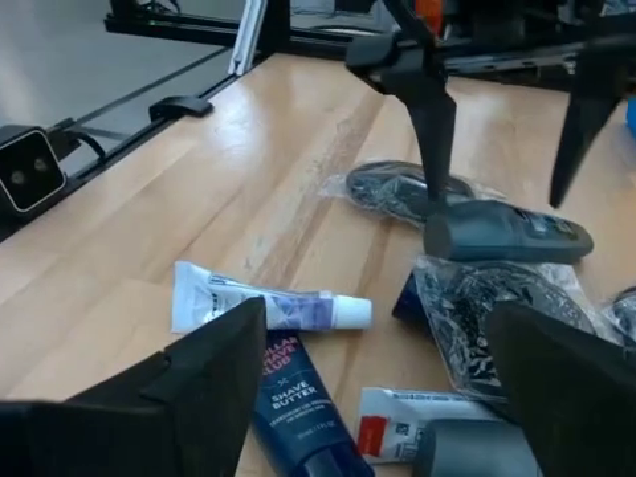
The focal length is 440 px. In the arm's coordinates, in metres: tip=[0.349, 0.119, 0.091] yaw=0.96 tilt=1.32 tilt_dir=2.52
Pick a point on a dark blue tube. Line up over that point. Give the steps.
Dark blue tube: at (298, 411)
Spot straight below the gripper: (357, 459)
Error right in the image ≈ -0.021 m
Error up in the image ≈ 0.017 m
Image right, in the arm's axes = (cos(yaw), sin(yaw)) = (cos(0.96), sin(0.96)) = (0.574, 0.819)
Image up, in the arm's axes = (-sin(yaw), cos(yaw)) = (-0.819, 0.574)
Move = error right * image right + error up * image up = -0.021 * (0.574, 0.819) + 0.017 * (-0.819, 0.574) = (-0.026, -0.007) m
New position = tip + move = (0.349, 0.119) + (-0.026, -0.007) = (0.323, 0.112) m
Length of the move = sqrt((-0.026)^2 + (-0.007)^2) = 0.027 m
Already lined up (within 0.02 m)? 0.027 >= 0.02, so no
